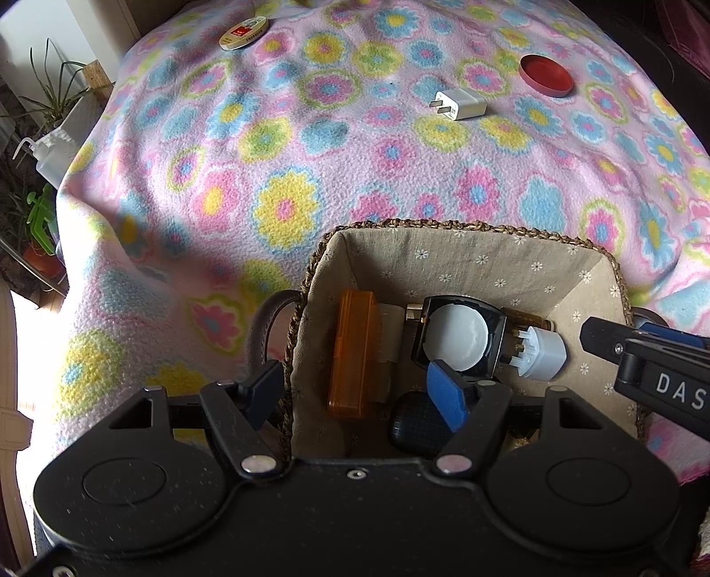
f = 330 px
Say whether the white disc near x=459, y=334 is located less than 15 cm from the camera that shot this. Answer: Nope.
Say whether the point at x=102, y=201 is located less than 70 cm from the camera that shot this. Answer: Yep.
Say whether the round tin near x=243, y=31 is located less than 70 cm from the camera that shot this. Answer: Yep.
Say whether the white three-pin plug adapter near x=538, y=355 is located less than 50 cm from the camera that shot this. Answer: Yep.
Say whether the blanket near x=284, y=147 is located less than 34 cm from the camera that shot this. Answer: Yep.
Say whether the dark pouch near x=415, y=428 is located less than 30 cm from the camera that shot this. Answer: Yep.
